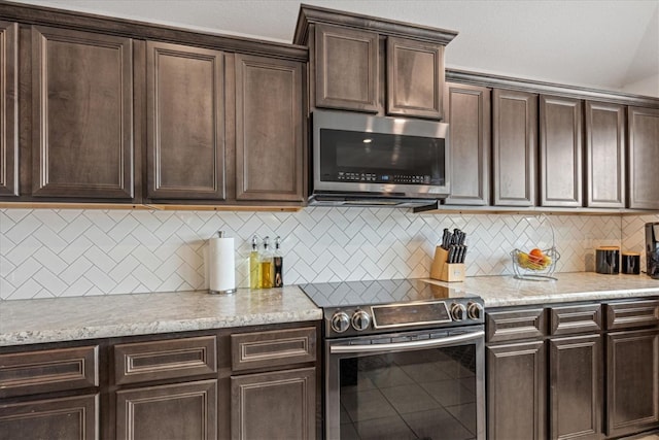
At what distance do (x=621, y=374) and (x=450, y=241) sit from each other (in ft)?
3.98

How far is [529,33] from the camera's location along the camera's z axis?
255 centimetres

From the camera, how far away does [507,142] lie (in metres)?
2.33

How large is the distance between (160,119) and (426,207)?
1.66 meters

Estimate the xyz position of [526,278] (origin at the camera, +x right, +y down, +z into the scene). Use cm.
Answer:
(141, 42, 251)

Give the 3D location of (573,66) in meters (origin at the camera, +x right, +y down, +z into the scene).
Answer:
(1.98, -1.25, 2.86)

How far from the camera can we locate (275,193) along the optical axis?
1891 millimetres

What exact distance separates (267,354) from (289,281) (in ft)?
2.47

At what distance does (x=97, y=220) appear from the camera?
1.94 meters

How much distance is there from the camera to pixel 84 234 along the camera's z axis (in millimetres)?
1923

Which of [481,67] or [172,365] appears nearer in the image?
[172,365]

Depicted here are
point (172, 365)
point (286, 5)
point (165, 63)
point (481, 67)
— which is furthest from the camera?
point (481, 67)

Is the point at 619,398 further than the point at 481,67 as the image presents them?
No

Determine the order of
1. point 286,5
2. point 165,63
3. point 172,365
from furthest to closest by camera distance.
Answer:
point 286,5 → point 165,63 → point 172,365

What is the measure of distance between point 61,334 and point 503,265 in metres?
2.71

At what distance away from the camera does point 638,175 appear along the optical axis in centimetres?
261

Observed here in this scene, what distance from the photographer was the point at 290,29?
2.31 meters

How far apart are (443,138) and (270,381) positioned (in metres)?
1.58

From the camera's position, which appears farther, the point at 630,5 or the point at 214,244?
the point at 630,5

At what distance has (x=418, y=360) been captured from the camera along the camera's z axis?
1.71 metres

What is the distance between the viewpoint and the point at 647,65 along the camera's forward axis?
2.83 meters

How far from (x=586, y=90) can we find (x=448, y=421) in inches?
94.2

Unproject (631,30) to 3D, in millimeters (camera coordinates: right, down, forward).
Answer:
(2248, -1410, 2611)
